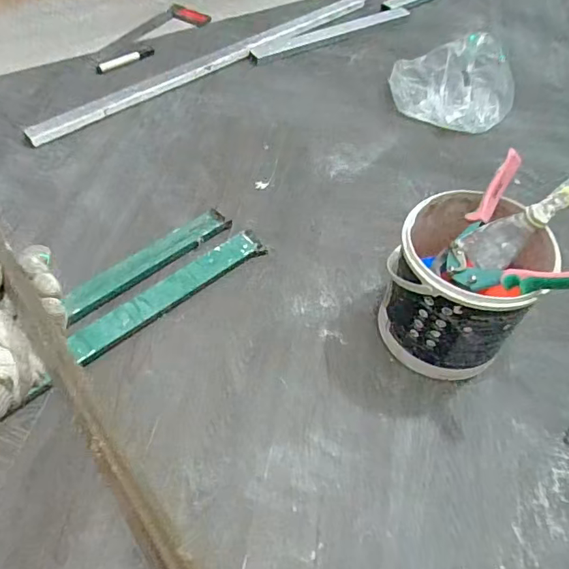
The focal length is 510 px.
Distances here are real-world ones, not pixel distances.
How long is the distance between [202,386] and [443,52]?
0.88 m

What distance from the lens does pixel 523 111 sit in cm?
109.8

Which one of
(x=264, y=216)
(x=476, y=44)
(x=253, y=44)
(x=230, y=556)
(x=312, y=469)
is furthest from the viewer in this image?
(x=253, y=44)

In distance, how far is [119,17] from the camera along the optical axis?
130.4 cm

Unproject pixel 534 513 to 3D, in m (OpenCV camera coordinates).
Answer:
(0.295, 0.271, 0.599)

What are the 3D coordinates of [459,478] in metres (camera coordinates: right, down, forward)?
(0.213, 0.236, 0.616)

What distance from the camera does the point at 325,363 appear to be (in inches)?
27.84

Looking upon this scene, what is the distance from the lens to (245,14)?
1.35 meters

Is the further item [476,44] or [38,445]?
[476,44]

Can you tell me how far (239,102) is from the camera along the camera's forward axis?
1.09 metres

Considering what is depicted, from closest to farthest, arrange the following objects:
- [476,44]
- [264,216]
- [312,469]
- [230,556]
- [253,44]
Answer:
[230,556]
[312,469]
[264,216]
[476,44]
[253,44]

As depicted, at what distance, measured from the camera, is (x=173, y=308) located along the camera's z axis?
74.3 centimetres

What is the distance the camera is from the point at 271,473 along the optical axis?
0.61m

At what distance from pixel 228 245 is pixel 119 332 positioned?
212 mm

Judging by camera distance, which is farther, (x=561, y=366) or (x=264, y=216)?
(x=264, y=216)

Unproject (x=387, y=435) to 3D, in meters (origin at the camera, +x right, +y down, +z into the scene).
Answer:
(0.131, 0.193, 0.646)

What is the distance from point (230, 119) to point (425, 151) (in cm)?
39.9

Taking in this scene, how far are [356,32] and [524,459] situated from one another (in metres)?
1.06

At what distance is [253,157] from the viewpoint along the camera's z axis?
3.143 ft

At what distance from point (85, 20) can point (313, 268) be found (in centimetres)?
99.2

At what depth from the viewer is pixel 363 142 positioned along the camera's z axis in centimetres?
102.5

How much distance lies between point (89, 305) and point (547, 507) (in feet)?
2.14

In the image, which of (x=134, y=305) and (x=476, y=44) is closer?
(x=134, y=305)
